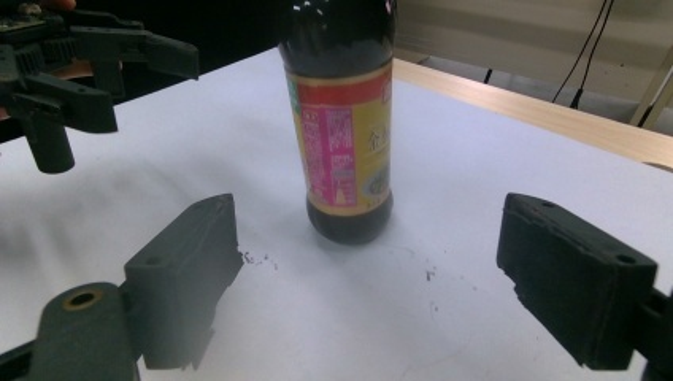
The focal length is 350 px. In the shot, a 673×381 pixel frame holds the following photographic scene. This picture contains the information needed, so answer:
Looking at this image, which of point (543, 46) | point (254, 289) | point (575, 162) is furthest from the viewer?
point (543, 46)

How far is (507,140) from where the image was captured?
1.124 feet

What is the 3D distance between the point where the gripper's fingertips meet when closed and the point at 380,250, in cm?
14.7

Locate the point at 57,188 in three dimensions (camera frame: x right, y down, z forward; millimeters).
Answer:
(-277, -3, 342)

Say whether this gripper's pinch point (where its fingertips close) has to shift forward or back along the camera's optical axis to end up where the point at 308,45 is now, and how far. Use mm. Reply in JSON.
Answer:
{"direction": "forward", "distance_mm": 51}

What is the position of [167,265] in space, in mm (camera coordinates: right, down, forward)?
(-31, 14, 63)

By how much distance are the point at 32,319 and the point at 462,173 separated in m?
0.345

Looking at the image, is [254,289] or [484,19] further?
[484,19]

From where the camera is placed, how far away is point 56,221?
11.99 inches

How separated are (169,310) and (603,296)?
8.2 cm

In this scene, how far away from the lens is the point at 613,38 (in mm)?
1129

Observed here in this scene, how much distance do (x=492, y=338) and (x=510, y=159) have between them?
182mm

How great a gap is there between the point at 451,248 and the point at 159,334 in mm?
218

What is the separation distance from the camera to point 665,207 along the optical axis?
26.1 cm

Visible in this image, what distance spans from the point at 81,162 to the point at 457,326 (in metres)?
0.404

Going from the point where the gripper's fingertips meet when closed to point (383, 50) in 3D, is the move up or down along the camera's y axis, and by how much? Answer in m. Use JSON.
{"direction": "up", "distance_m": 0.079}

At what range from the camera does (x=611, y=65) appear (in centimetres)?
117.3

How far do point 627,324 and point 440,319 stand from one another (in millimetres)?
153

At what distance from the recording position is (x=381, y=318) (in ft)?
0.700

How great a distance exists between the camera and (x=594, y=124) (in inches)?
15.13

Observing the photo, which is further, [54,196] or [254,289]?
[54,196]

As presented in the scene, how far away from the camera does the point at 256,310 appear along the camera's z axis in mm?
224

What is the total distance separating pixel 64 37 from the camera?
222mm

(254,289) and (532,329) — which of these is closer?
(532,329)

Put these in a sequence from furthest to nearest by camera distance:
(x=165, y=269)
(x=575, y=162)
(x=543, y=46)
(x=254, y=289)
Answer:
(x=543, y=46), (x=575, y=162), (x=254, y=289), (x=165, y=269)

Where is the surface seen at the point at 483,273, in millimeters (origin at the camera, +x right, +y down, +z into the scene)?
(100, 55, 231)

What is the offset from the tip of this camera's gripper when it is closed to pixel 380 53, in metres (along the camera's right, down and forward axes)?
(0.013, -0.077, 0.059)
